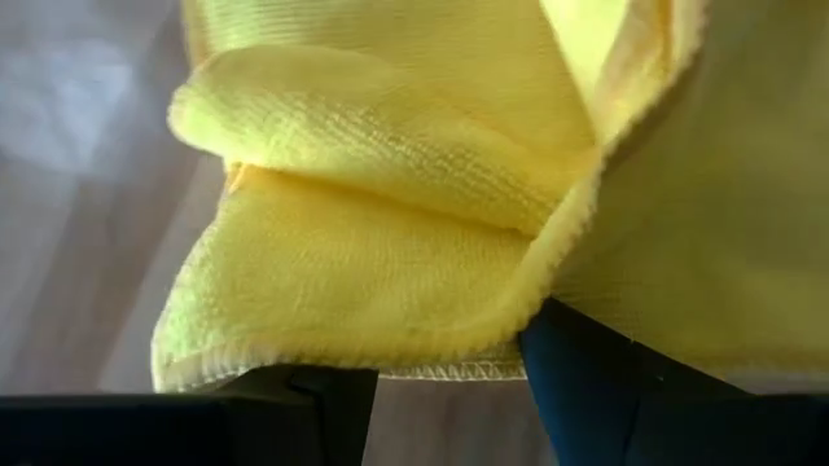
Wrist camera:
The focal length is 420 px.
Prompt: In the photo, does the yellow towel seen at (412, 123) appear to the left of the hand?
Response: Yes.

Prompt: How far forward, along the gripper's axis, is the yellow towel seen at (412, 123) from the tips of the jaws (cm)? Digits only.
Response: 1.1

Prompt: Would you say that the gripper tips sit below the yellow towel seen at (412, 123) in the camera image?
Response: Yes.

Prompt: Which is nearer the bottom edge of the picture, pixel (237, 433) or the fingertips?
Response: Pixel (237, 433).

